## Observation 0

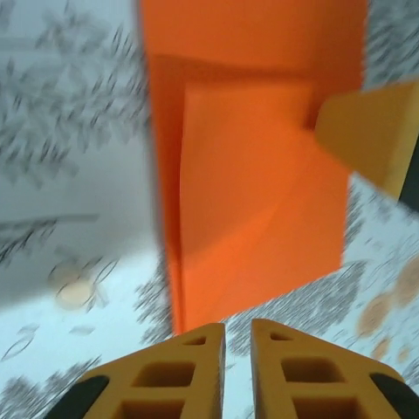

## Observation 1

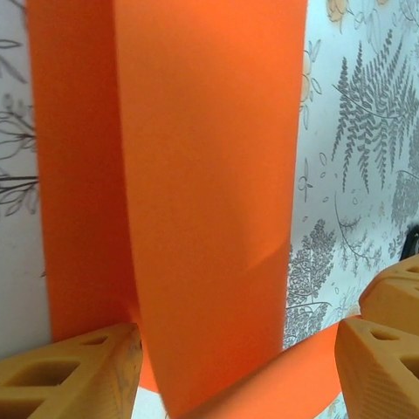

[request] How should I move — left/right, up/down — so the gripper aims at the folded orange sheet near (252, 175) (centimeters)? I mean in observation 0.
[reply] 0.6 to the right / 2.8 up
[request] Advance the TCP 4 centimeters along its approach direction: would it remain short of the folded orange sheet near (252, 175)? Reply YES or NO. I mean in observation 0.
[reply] YES
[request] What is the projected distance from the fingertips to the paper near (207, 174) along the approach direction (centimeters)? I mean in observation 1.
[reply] 3.0
